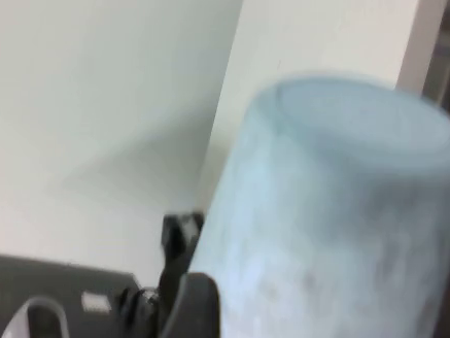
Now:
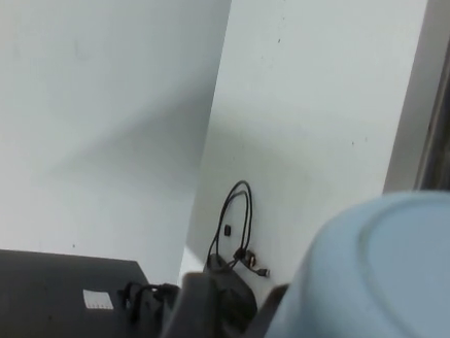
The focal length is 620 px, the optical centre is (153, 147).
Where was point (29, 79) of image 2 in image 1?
[38, 97]
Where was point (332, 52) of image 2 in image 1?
[324, 77]
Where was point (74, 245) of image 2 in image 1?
[72, 259]
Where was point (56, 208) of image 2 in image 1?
[57, 222]
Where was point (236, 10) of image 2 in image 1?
[236, 41]
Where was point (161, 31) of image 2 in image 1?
[165, 57]
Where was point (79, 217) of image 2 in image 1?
[79, 232]
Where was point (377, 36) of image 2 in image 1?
[365, 63]
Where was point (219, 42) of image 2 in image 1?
[220, 71]
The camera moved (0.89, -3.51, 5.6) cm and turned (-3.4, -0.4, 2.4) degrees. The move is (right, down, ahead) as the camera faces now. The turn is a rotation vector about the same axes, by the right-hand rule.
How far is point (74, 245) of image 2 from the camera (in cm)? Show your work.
In image 1: (72, 259)
Lens distortion: small
Without the rotation = (72, 259) rotated by (3.4, 0.4, -2.4) degrees = (81, 224)
Shift in y = 224 - 245 = -21 px
Pixels from centre = 224 - 147 = 77 px
Depth = (focal length * move down - pixels from centre * move ahead) / shift = (620 * (-3.51) - 77 * 5.6) / (-21) = (-2176.2 - 431.2) / (-21) = -2607.4 / (-21) = 124.2 cm
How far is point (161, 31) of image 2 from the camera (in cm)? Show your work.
In image 1: (165, 57)
Lens distortion: small
Without the rotation = (165, 57) rotated by (3.4, 0.4, -2.4) degrees = (165, 19)
Shift in y = 19 - 31 = -12 px
Pixels from centre = 19 - 147 = -128 px
Depth = (focal length * move down - pixels from centre * move ahead) / shift = (620 * (-3.51) - (-128) * 5.6) / (-12) = (-2176.2 - (-716.8)) / (-12) = -1459.4 / (-12) = 121.6 cm
